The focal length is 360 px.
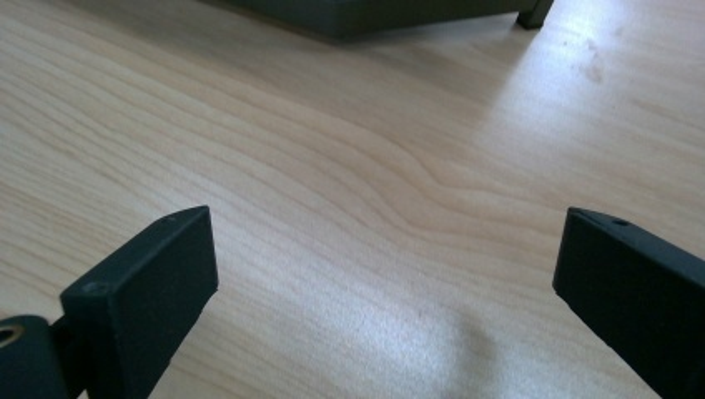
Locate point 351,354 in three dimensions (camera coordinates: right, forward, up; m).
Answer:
(0.000, 0.112, -0.048)

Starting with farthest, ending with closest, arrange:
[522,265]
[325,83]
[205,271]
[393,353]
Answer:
[325,83]
[522,265]
[393,353]
[205,271]

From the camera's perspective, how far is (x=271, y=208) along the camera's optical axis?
5.50 inches

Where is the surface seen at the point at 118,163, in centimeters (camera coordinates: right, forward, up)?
(-9.6, 14.8, 1.5)

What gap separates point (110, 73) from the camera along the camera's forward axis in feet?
0.592

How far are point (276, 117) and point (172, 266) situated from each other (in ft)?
0.359

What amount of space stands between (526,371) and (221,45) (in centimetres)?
20.6

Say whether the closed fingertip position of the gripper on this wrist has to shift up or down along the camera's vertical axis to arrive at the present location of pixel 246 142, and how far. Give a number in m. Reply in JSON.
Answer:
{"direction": "up", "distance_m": 0.032}

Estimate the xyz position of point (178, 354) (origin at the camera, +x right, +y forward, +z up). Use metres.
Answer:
(-0.052, 0.108, -0.047)

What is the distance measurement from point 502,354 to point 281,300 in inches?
2.89

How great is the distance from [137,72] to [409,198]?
152 millimetres

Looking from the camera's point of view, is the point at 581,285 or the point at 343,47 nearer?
the point at 581,285

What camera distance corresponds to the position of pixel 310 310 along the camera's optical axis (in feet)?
0.390

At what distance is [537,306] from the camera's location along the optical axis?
0.124m

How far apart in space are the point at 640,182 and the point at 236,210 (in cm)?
17.4

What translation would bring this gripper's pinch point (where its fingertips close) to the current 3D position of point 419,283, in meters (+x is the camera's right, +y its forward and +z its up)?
(0.015, 0.014, -0.023)

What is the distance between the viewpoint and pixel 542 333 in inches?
4.69

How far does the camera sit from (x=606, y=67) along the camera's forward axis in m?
0.209

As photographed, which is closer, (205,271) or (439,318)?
(205,271)

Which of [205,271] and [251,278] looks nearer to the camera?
[205,271]

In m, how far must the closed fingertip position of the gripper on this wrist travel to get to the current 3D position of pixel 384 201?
0.033

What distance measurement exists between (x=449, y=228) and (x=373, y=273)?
3.6cm

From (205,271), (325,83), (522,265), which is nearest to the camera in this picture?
(205,271)

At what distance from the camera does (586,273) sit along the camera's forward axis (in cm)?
8.3

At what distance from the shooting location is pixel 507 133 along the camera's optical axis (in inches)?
6.75

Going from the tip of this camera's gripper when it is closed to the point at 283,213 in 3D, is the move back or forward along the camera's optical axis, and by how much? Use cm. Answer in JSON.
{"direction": "forward", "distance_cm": 2.6}

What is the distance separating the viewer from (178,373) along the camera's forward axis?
10.6cm
